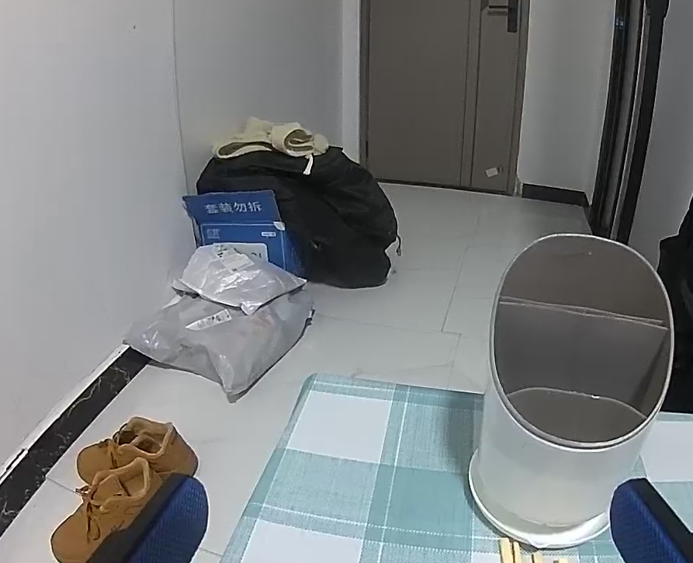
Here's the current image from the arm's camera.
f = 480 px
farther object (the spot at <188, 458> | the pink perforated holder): not found
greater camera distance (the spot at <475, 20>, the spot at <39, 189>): the spot at <475, 20>
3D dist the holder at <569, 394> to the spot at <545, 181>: 237 centimetres
